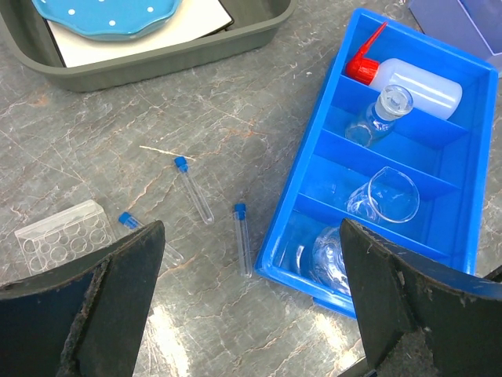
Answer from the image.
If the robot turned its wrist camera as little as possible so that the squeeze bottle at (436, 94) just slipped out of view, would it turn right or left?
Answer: left
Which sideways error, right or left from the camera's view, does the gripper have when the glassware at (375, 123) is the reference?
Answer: left
